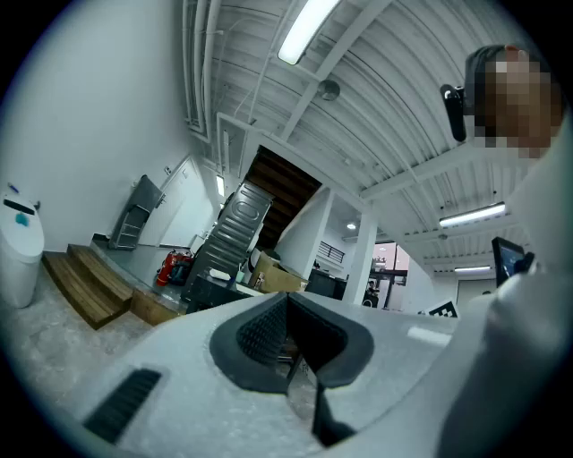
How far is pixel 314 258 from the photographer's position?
1900mm

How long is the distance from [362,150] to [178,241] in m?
5.25

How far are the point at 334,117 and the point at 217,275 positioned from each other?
2091 millimetres

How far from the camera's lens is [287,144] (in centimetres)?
175.5

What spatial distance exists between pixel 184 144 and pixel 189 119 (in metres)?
0.55

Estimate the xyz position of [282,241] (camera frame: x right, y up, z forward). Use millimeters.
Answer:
(-108, -387, 3276)

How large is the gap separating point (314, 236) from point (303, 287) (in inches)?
39.53

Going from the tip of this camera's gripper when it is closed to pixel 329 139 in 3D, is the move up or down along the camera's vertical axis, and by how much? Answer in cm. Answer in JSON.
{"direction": "up", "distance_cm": 129.4}

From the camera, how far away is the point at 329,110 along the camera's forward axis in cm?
129.5

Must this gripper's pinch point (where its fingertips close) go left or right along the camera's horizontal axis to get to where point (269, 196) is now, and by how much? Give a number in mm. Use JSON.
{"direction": "left", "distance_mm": 255}

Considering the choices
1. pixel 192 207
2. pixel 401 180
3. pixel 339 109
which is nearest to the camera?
pixel 339 109

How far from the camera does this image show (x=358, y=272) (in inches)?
77.81

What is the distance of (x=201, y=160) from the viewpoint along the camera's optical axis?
9.249 ft

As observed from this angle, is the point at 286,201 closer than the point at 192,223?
Yes

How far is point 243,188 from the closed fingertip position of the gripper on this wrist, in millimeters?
1785

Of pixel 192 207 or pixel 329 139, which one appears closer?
pixel 329 139

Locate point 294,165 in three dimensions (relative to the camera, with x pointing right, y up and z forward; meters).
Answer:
(0.129, 1.092, 2.282)

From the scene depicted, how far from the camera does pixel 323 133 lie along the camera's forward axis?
5.371 feet

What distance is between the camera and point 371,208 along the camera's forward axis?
2.33 metres

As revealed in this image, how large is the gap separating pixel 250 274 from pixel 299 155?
6.639ft

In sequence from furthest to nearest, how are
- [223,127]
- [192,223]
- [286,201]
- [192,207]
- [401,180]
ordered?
1. [192,223]
2. [192,207]
3. [286,201]
4. [223,127]
5. [401,180]

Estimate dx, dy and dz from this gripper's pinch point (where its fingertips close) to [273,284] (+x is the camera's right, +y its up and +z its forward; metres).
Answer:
(-0.152, -0.572, 1.275)

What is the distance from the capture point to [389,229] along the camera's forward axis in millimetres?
2473

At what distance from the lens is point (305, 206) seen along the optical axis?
2.91m

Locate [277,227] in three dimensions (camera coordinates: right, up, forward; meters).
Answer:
(-0.215, -0.036, 3.256)

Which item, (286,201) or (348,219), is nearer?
(286,201)

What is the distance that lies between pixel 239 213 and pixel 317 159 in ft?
4.65
